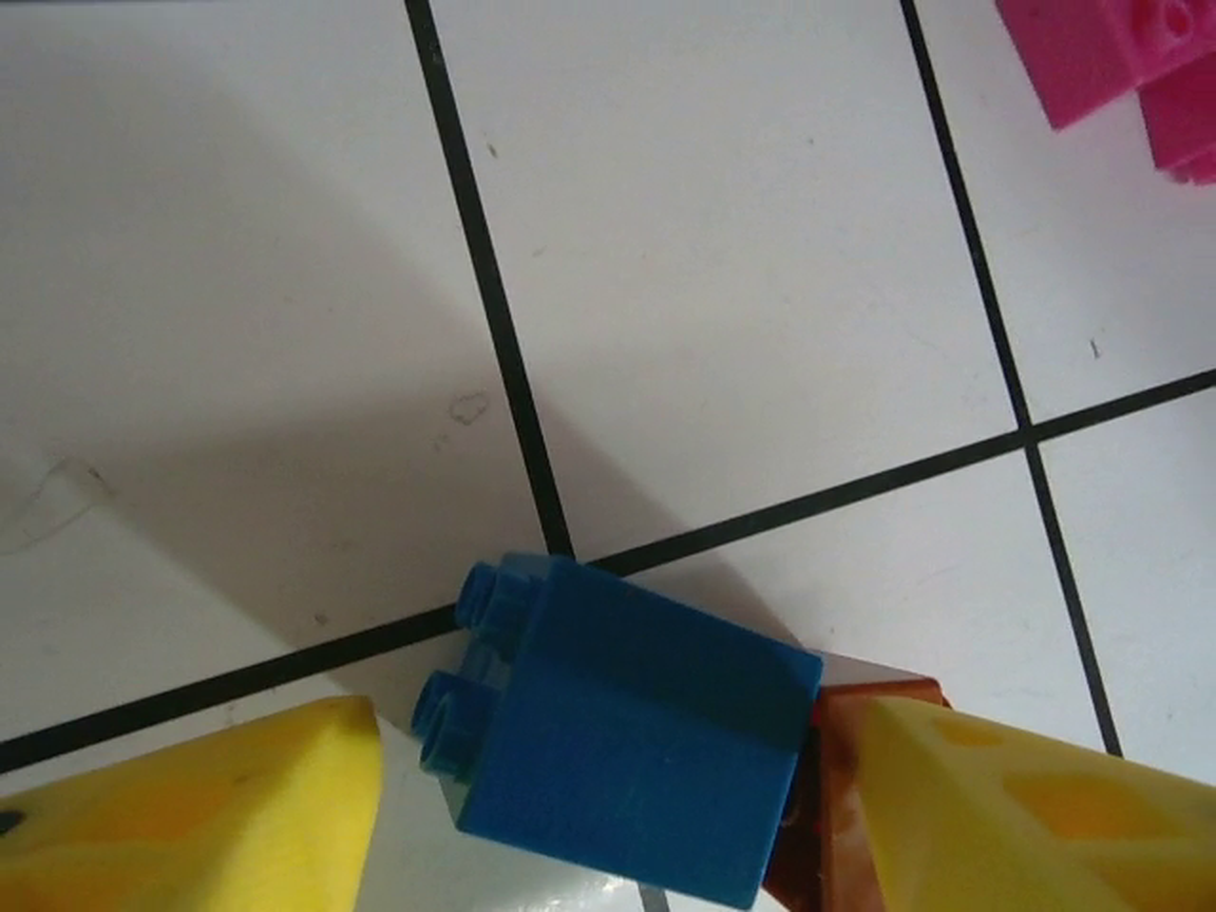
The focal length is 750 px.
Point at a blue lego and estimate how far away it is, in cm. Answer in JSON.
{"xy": [614, 730], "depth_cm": 8.7}
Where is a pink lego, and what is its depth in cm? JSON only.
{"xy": [1087, 52], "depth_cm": 15.0}
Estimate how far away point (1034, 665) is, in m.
0.146
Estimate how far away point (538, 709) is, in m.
0.084
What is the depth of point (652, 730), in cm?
8.8
